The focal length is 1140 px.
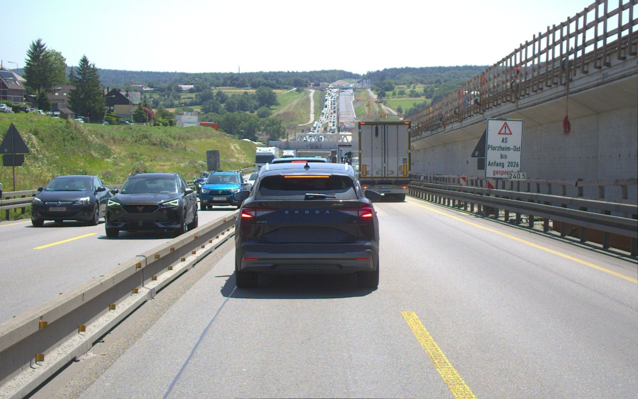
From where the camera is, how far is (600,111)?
125 feet

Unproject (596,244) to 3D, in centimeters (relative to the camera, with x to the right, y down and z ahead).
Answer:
(565, 98, 2300)

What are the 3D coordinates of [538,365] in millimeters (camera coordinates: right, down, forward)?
(1757, 1337, 9037)

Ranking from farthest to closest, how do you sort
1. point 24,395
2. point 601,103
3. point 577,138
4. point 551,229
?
point 577,138 → point 601,103 → point 551,229 → point 24,395

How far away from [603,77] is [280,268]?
74.3ft

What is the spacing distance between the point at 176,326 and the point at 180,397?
138 inches

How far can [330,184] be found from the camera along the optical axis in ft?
45.1

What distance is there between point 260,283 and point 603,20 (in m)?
22.2

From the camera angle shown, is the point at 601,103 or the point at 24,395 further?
the point at 601,103

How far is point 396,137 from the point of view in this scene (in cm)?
5639

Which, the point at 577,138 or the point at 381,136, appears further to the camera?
the point at 381,136

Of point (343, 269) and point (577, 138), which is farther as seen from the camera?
point (577, 138)

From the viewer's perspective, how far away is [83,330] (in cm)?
952

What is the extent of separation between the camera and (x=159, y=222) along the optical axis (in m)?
26.9

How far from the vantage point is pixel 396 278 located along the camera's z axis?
1585 centimetres

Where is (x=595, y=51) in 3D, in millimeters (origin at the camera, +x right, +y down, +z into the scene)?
(8385, -4307, 34239)

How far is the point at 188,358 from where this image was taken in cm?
922

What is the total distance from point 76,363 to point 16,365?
4.40ft

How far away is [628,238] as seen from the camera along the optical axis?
23730mm

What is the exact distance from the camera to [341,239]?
13433mm

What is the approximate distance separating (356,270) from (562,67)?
26.9 metres

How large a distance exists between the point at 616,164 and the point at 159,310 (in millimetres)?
26473

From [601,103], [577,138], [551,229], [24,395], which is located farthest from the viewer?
[577,138]
